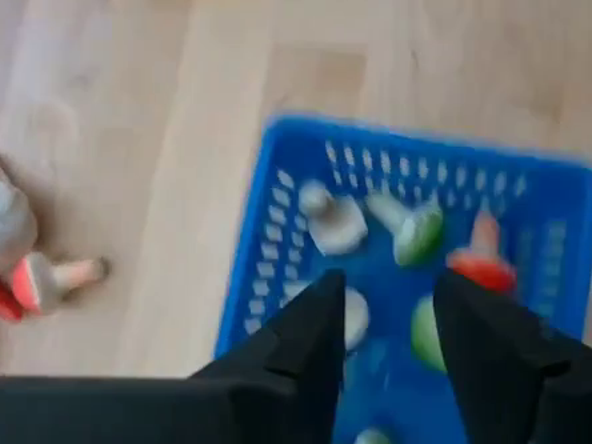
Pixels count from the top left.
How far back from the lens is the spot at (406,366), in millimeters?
180 mm.
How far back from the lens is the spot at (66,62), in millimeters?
242 mm.
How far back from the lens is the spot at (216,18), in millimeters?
224 mm.
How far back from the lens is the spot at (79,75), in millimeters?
239 mm.
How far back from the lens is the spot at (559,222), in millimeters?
140 mm.
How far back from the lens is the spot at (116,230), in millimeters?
224 mm.
